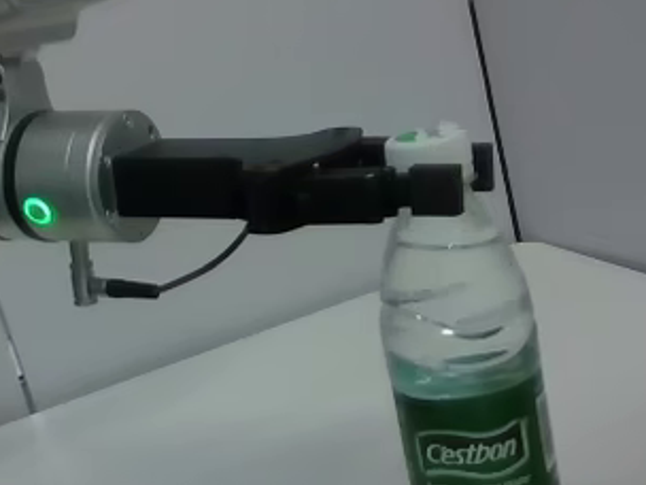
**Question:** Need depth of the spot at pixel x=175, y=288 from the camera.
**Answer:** 36.8 inches, roughly.

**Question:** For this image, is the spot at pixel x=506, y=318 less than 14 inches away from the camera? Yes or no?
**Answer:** no

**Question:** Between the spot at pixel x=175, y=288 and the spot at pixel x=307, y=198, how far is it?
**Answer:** I get 18.6 inches.

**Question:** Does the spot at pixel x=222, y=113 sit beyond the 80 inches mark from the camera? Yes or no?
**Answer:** no

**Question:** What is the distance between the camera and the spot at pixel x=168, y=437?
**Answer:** It's 31.7 inches away.

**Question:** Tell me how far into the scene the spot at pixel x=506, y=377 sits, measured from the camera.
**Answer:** I'd say 18.5 inches.

